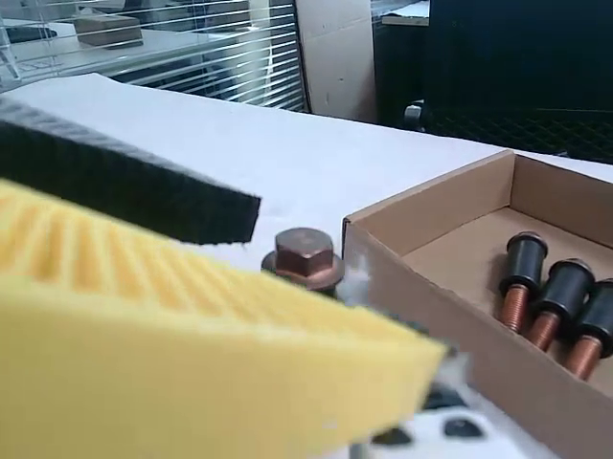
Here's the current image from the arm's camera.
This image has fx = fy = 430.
[request] What's the camera depth reading for the spot at pixel <440, 193> in mm? Answer in a sentence.
[reply] The depth of the spot at pixel <440, 193> is 273 mm.
[request] The spot at pixel <568, 144> closer than the spot at pixel <256, 181>? Answer yes or no.
[reply] No
[request] Looking at this photo, would you say the spot at pixel <370, 278> is nearer to the camera than the spot at pixel <358, 145>? Answer yes or no.
[reply] Yes
[request] I'd like the distance from the camera to the spot at pixel <229, 112>. Give it in mm. Answer in a sentence.
[reply] Seen from the camera, the spot at pixel <229, 112> lies at a depth of 568 mm.
